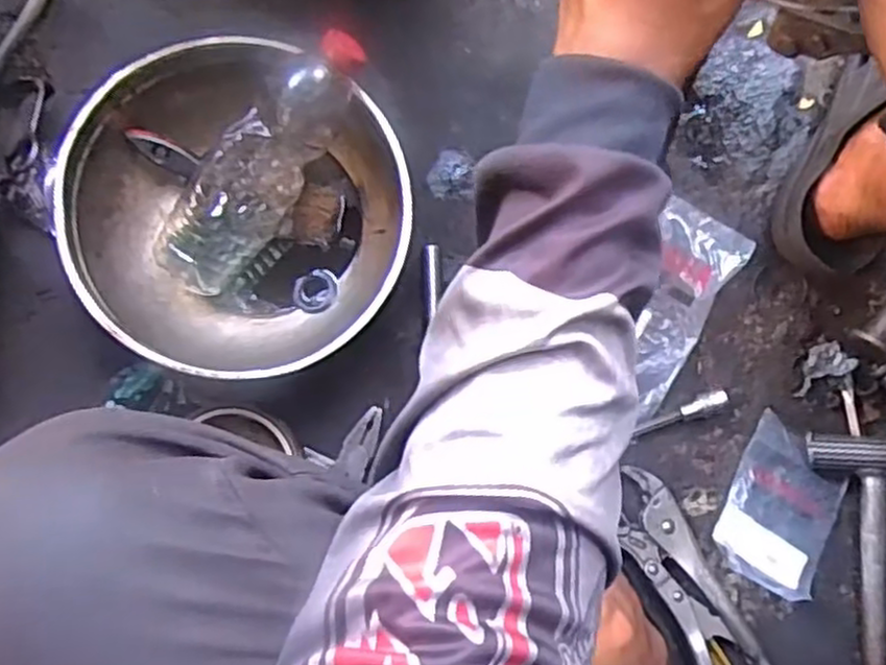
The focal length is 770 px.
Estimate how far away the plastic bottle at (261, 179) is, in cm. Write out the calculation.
Edges: (345, 30), (185, 287)
True size ≈ 22.9 cm
Apparent size = √((345 - 185)² + (287 - 30)²) = 303 px
Distance = focal length × true size / apparent size = 770 × 22.9 / 303 = 58.2 cm
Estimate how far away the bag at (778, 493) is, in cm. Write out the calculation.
Edges: (803, 439), (749, 580)
True size ≈ 12.9 cm
Apparent size = √((803 - 749)² + (580 - 439)²) = 151 px
Distance = focal length × true size / apparent size = 770 × 12.9 / 151 = 65.8 cm
